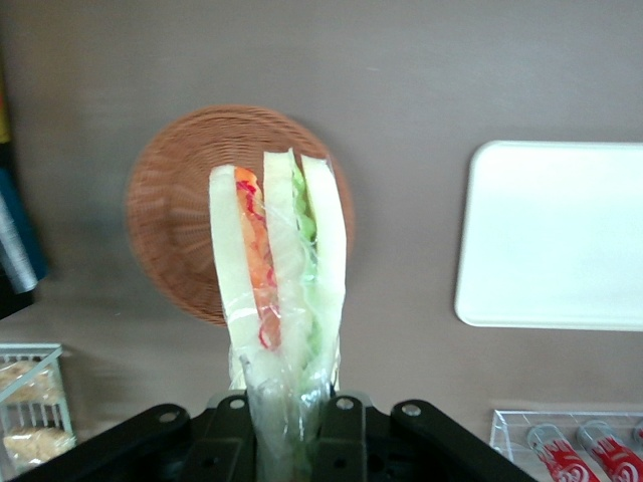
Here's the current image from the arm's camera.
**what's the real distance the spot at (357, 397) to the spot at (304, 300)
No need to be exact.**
My estimate is 35 mm.

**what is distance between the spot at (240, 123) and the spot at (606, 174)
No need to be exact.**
roughly 486 mm

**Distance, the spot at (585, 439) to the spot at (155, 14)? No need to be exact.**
Somewhere around 876 mm.

